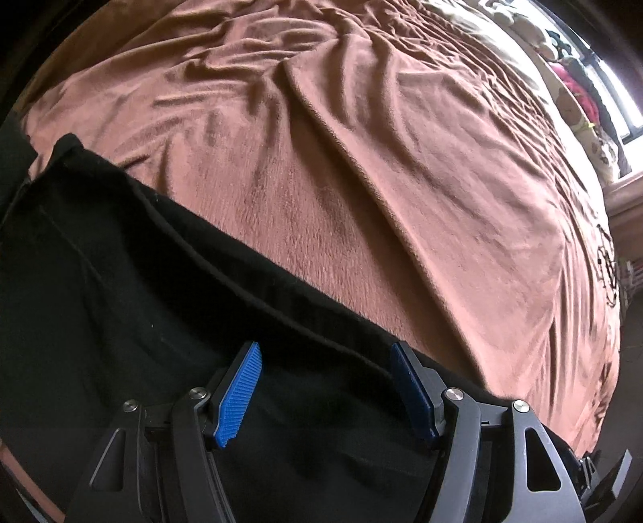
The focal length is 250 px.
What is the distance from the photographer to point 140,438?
48 millimetres

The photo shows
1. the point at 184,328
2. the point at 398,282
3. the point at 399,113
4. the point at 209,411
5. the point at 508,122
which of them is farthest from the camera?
the point at 508,122

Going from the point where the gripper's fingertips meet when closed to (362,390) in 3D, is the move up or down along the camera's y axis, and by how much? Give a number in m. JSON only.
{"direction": "down", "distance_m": 0.022}

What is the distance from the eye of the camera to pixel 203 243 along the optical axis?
0.109 meters

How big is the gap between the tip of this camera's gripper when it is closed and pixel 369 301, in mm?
35

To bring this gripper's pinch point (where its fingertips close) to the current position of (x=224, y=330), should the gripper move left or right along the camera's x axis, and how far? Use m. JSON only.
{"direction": "left", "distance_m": 0.045}

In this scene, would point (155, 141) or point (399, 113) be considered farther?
point (399, 113)

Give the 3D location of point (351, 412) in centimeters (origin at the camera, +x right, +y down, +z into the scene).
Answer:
(1.5, 6.8, 11.4)

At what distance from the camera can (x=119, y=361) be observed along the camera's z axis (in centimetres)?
8.5

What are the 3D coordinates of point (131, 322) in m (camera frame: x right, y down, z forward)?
(-0.092, 0.021, 0.093)

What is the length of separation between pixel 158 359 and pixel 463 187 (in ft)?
0.785

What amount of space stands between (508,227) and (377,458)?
22.0cm

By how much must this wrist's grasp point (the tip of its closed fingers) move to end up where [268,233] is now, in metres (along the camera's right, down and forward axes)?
(-0.029, -0.059, 0.000)

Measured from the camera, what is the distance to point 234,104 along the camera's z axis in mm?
142

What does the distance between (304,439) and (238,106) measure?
216 mm

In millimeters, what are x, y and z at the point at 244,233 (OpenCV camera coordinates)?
(-42, -24, 128)

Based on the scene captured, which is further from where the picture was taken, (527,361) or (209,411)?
(527,361)

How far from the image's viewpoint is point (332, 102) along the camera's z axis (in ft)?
0.506

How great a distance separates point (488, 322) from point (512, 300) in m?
0.044

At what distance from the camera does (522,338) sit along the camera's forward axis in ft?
0.546

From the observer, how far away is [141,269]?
101 millimetres

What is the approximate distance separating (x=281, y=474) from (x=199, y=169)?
0.176 metres

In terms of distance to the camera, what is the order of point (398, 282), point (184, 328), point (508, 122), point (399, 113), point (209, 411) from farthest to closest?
1. point (508, 122)
2. point (399, 113)
3. point (398, 282)
4. point (184, 328)
5. point (209, 411)

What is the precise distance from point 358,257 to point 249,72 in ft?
0.589

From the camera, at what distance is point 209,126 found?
0.134m

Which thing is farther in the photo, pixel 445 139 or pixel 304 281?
pixel 445 139

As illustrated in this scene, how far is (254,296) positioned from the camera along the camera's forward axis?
112 mm
